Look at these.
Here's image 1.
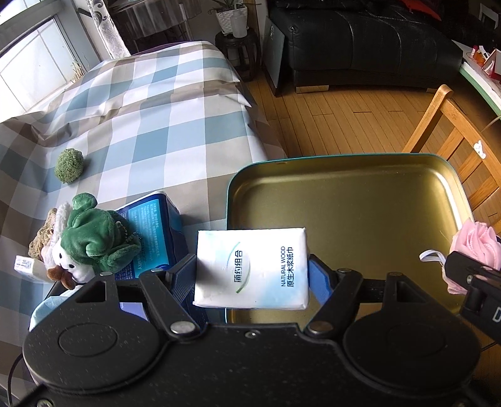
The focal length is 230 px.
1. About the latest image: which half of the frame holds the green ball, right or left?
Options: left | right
left
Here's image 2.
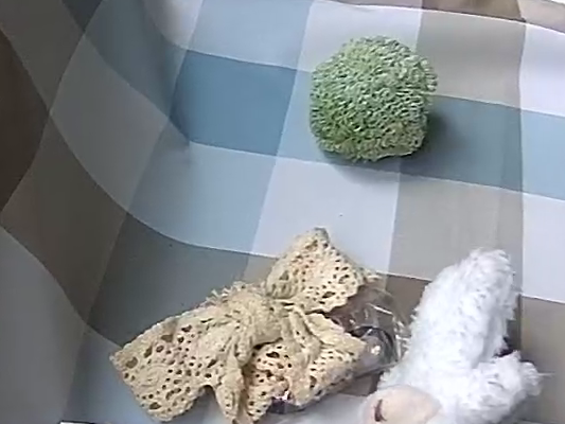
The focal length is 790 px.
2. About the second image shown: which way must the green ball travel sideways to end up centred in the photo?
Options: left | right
left
